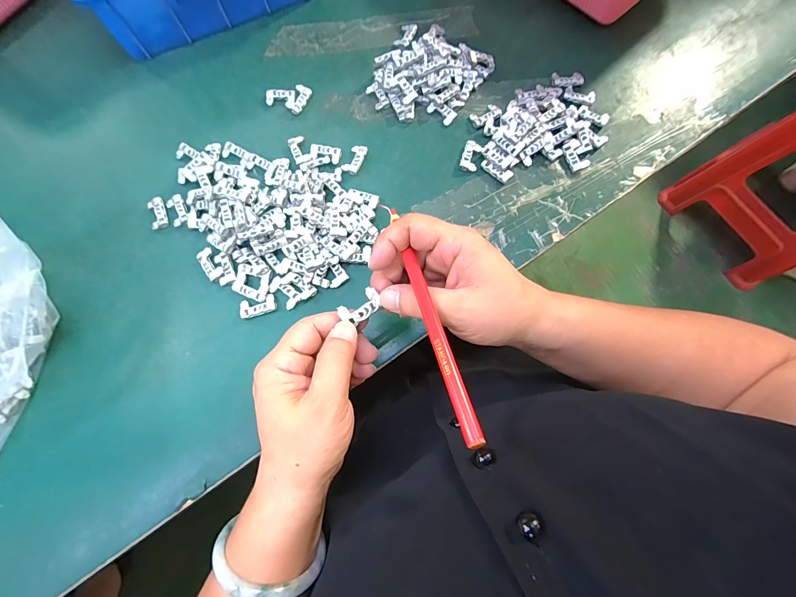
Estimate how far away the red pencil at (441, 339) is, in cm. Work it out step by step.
Edge pixels: (406, 247), (477, 448)
True size across the line of sight ≈ 12.6 cm
Apparent size = √((477 - 406)² + (448 - 247)²) = 213 px
Focal length ≈ 340 px
Depth = focal length × true size / apparent size = 340 × 12.6 / 213 = 20.1 cm
